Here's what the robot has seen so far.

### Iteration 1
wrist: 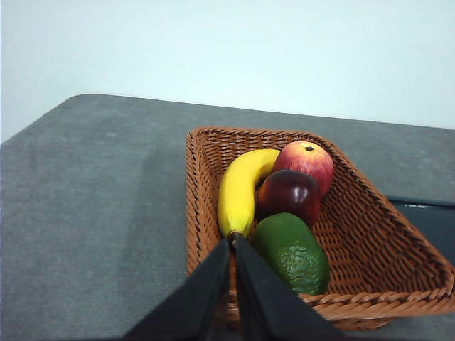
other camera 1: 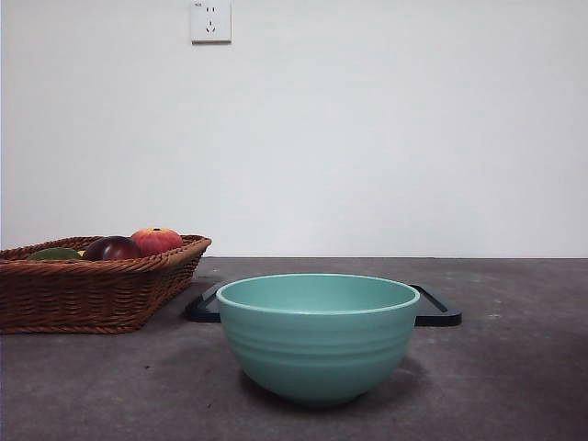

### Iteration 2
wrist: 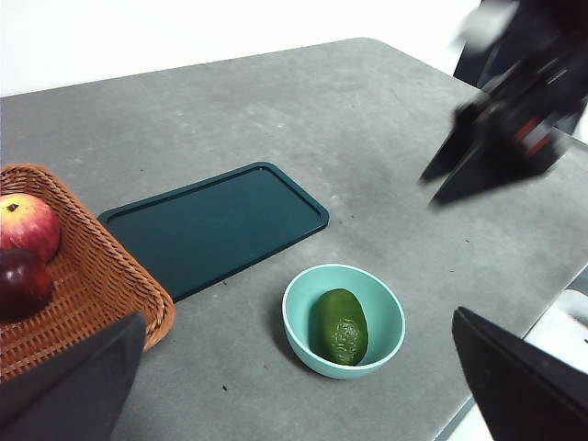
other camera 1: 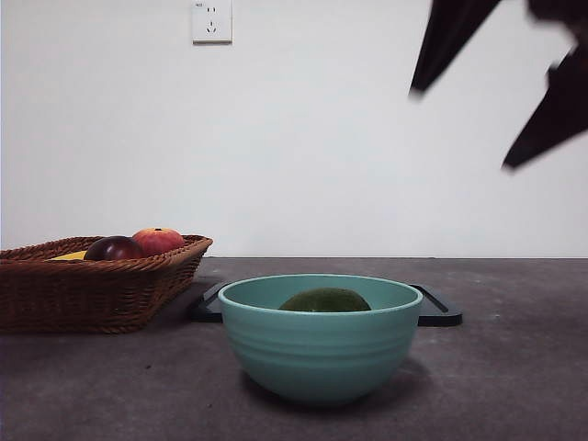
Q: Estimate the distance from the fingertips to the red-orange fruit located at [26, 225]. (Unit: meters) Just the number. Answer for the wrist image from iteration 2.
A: 0.38
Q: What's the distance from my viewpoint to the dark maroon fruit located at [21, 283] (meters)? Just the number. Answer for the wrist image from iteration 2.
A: 0.37
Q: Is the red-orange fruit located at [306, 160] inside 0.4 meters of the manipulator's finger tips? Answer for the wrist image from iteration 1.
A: Yep
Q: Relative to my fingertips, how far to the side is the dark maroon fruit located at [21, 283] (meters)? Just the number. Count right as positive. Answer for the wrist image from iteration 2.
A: -0.25
